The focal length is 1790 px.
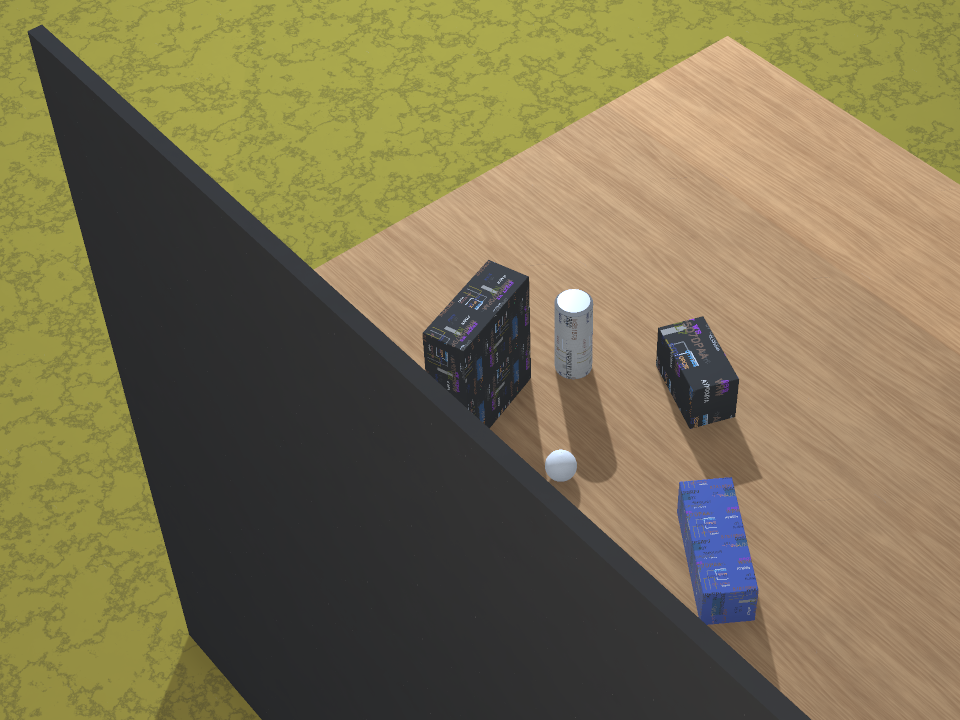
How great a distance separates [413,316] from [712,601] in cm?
67.5

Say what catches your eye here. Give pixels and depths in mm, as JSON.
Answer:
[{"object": "can", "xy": [573, 333], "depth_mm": 2451}, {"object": "box", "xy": [717, 551], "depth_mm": 2230}]

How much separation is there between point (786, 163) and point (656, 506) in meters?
0.725

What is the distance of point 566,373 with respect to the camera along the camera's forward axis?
2.513 meters

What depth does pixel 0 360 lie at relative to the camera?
137.84 inches

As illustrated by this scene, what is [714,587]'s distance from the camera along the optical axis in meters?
2.193

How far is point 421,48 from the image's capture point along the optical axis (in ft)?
13.572

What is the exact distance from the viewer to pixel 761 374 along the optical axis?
2.518 metres

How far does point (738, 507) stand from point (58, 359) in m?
1.690

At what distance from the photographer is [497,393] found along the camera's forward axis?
8.011 ft

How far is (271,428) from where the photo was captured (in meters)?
2.131

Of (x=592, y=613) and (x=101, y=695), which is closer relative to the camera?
(x=592, y=613)

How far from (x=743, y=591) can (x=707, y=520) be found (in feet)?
0.379

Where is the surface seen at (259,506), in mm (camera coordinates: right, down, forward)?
(-287, 191, 2332)

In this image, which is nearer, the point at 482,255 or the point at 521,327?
the point at 521,327

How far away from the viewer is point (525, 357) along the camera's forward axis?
2479mm

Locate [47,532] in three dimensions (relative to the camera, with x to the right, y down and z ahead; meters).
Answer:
(-0.775, 0.309, 3.206)

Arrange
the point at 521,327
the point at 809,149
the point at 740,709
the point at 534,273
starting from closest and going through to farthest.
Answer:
1. the point at 740,709
2. the point at 521,327
3. the point at 534,273
4. the point at 809,149
